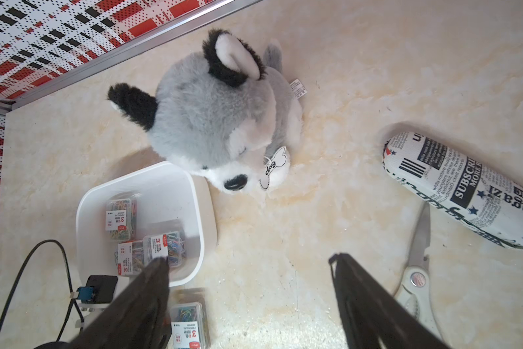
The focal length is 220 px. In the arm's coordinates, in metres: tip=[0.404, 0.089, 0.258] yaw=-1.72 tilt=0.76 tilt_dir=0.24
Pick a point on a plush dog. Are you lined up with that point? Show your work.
Plush dog: pixel (221, 118)
Spot straight below the gripper: (308, 224)
Error right in the image ≈ -0.035 m
Error up in the image ≈ 0.082 m
Image right, in the arm's axes = (cos(yaw), sin(yaw)) = (cos(-1.72), sin(-1.72)) = (-0.149, -0.989)
Image up, in the arm's axes = (-sin(yaw), cos(yaw)) = (0.989, -0.149)
Move = error right * image right + error up * image up = -0.035 * (-0.149, -0.989) + 0.082 * (0.989, -0.149) = (0.086, 0.022) m
Goal = tip + move = (0.404, 0.089) + (0.086, 0.022) = (0.490, 0.111) m
Length of the move = sqrt(0.086^2 + 0.022^2) = 0.089 m
Lined up (within 0.02 m)? 0.089 >= 0.02, so no
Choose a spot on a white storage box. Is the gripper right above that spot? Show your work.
White storage box: pixel (173, 199)
Spot straight below the gripper: (308, 224)
Error right in the image ≈ -0.234 m
Error up in the image ≈ 0.033 m
Image right, in the arm's axes = (cos(yaw), sin(yaw)) = (cos(-1.72), sin(-1.72)) = (-0.149, -0.989)
Image up, in the arm's axes = (-sin(yaw), cos(yaw)) = (0.989, -0.149)
Move = error right * image right + error up * image up = -0.234 * (-0.149, -0.989) + 0.033 * (0.989, -0.149) = (0.068, 0.227) m
Goal = tip + move = (0.404, 0.089) + (0.068, 0.227) = (0.472, 0.316) m
Length of the move = sqrt(0.068^2 + 0.227^2) = 0.237 m
Lined up (within 0.02 m)? 0.237 >= 0.02, so no
